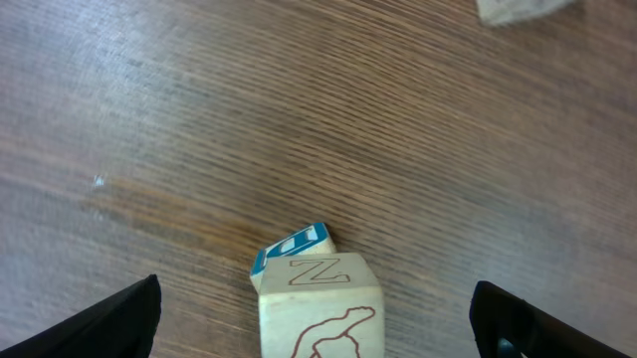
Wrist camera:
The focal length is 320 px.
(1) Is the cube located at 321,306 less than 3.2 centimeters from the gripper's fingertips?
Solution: Yes
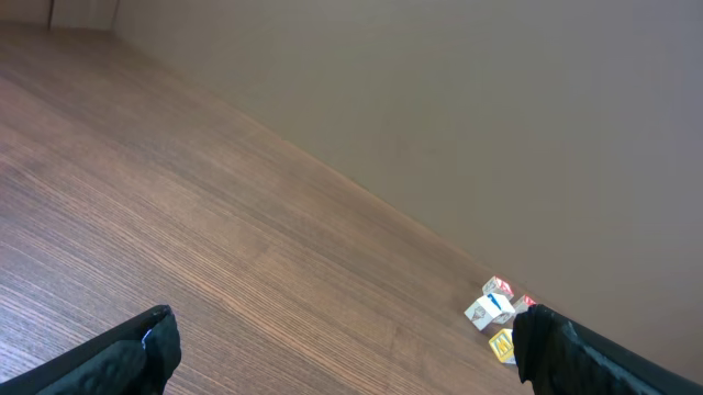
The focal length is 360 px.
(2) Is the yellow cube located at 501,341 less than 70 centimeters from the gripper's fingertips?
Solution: Yes
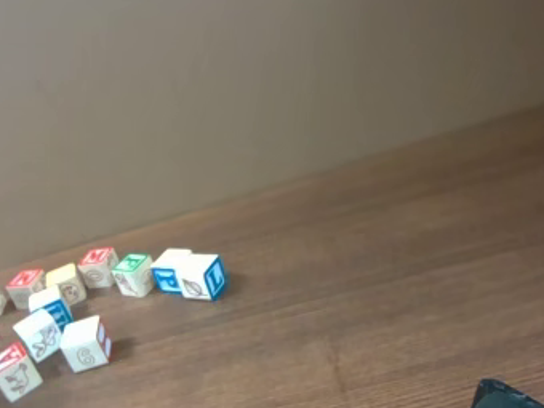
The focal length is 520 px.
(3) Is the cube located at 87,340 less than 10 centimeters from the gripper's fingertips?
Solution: No
